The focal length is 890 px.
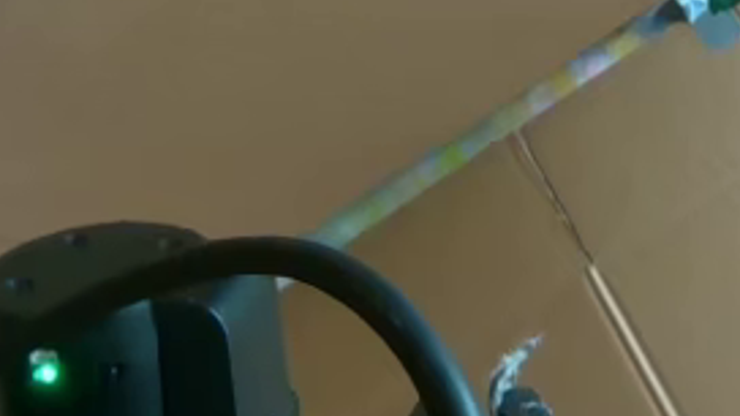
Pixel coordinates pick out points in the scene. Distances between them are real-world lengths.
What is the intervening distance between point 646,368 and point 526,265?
192 mm

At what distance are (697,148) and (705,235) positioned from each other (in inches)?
4.08

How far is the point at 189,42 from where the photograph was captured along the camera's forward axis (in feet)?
2.68

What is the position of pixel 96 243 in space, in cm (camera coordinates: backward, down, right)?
(-25.2, 0.9, -7.2)

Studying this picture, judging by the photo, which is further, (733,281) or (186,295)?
(733,281)

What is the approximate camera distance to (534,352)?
104.7cm

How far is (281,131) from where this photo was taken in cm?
98.5

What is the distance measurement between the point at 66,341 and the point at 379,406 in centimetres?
95.6

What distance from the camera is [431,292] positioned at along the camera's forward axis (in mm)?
1148

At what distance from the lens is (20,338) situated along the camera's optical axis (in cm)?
22.5

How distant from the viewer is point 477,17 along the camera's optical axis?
91.8 centimetres

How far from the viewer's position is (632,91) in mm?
1049

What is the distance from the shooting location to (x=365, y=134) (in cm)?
104.5

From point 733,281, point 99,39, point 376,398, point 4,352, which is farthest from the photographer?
point 376,398

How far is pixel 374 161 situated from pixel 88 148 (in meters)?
0.35

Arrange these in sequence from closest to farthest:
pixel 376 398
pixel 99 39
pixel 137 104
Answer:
pixel 99 39, pixel 137 104, pixel 376 398

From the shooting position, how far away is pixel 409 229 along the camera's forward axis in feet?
3.91

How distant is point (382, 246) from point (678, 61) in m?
0.46

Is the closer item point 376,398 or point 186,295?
point 186,295

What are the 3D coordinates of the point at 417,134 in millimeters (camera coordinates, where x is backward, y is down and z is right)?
(-1084, -91, 60)

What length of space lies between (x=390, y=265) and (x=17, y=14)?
602 mm

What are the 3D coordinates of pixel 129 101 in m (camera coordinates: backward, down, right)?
(-0.862, -0.102, -0.223)

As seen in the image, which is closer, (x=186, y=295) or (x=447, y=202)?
(x=186, y=295)
